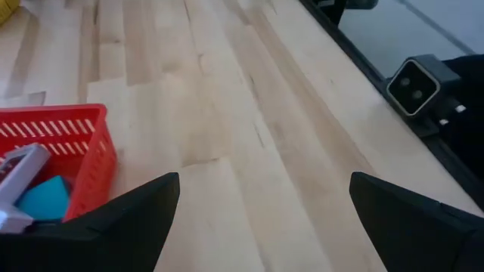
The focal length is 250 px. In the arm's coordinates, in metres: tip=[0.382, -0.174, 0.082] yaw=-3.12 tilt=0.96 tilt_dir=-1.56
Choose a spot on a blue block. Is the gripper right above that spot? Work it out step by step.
Blue block: pixel (42, 202)
Where the gripper would land: (255, 235)
Offset right in the image ≈ -0.160 m
Offset up in the image ≈ 0.016 m
Image right, in the arm's axes = (cos(yaw), sin(yaw)) = (cos(-3.12), sin(-3.12)) = (-1.000, -0.022)
Image up, in the arm's axes = (-sin(yaw), cos(yaw)) = (0.022, -1.000)
Move = offset right × image right + offset up × image up = -0.160 × (-1.000, -0.022) + 0.016 × (0.022, -1.000) = (0.160, -0.012) m
Goal = tip + move = (0.382, -0.174) + (0.160, -0.012) = (0.542, -0.186) m
Distance to move = √(0.160² + (-0.012)²) = 0.160 m
Lined up (within 0.02 m)? 0.160 ≥ 0.02, so no
